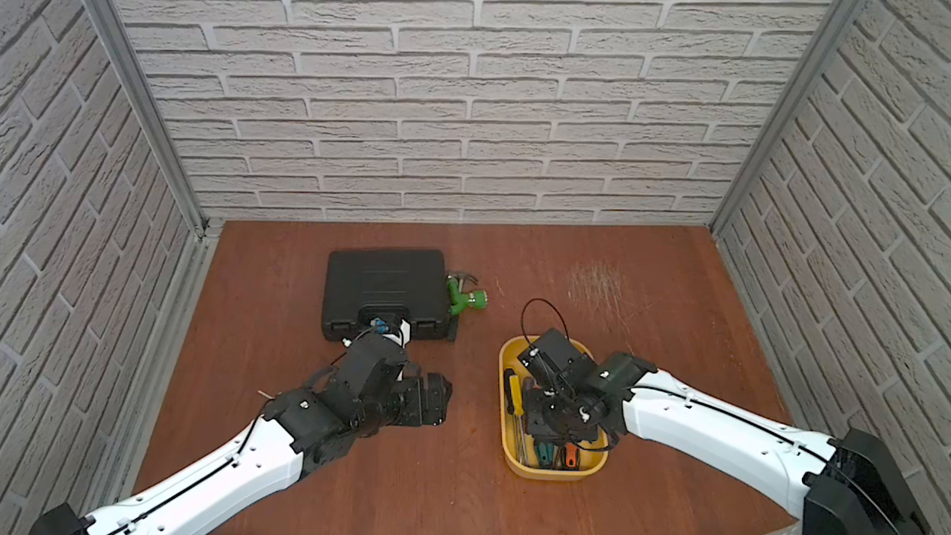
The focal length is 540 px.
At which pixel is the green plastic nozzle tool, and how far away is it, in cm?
(460, 301), 106.6 cm
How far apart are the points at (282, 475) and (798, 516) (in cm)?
46.2
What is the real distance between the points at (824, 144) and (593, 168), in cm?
40.0
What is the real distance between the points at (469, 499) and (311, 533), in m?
0.25
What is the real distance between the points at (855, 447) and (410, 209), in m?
0.94
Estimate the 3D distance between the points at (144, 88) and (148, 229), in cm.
26.5
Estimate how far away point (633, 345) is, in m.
1.04
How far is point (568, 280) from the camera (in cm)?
113.8
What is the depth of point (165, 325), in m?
1.12
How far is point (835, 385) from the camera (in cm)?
90.7
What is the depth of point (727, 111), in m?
1.05
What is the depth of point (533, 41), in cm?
93.9
